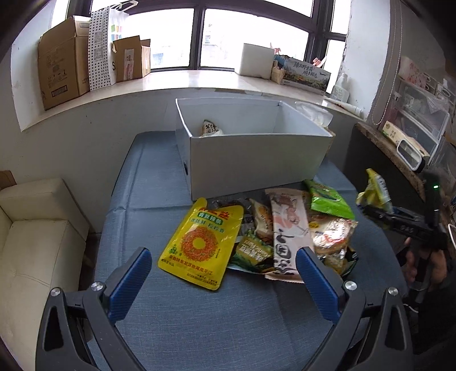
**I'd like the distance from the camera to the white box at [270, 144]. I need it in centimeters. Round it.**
It's about 26 centimeters away.

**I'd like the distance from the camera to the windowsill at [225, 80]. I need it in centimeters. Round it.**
It's about 53 centimeters away.

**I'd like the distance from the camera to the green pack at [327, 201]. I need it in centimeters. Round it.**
It's about 25 centimeters away.

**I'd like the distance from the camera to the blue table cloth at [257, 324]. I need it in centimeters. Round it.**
It's about 17 centimeters away.

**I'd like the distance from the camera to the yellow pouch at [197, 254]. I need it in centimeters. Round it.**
It's about 22 centimeters away.

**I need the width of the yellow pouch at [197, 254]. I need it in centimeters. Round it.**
It's about 8 centimeters across.

